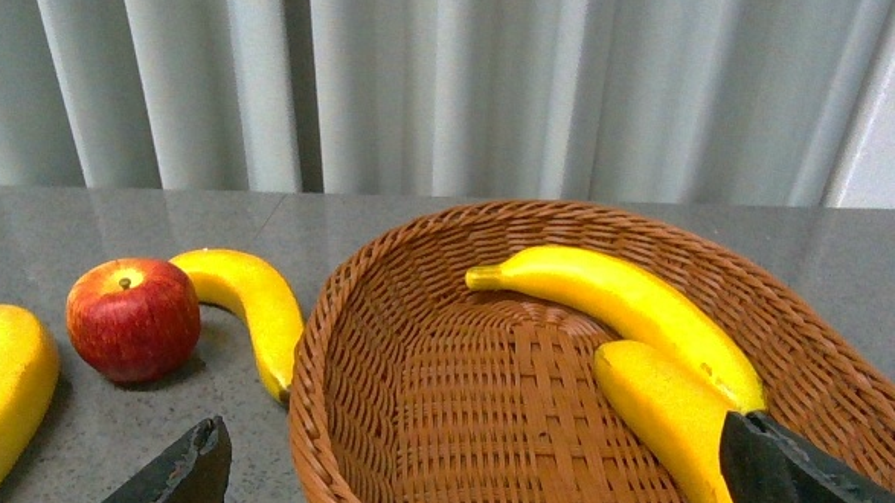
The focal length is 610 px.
**Question:** Which side of the apple is its near side to the gripper, right or left, as the camera sees it?
**Answer:** right

**Question:** From the camera's view, which way, right or left, would the gripper need to slide to meet the apple?
**Answer:** left

